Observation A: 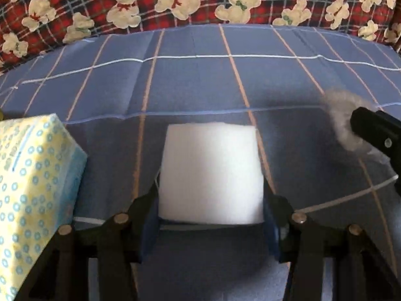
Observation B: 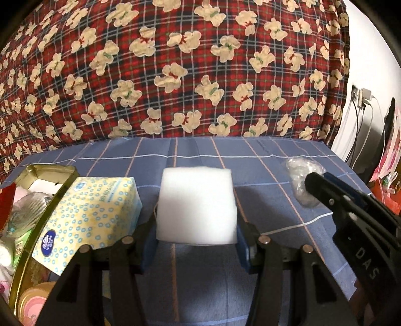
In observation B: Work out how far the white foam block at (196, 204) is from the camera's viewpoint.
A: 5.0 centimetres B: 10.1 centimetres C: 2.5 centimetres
B: 10.1 centimetres

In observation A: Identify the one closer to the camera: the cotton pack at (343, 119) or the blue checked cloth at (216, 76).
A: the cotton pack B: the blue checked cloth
A: the cotton pack

